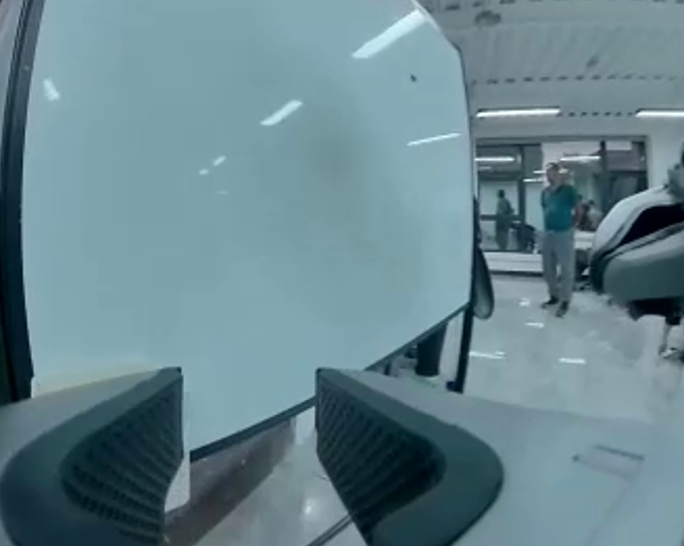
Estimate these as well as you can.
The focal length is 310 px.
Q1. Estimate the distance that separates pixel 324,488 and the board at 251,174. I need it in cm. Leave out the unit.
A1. 140.3

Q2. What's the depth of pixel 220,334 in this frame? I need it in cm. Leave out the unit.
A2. 35.9

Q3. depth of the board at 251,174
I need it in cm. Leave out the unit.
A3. 36.2

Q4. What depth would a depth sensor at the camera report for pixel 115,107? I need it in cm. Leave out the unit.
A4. 22.0

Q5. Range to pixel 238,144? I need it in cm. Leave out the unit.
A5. 34.1

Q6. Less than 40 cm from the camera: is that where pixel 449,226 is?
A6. no

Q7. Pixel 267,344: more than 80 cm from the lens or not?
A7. no

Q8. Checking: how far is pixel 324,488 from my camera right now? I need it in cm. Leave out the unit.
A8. 128.3

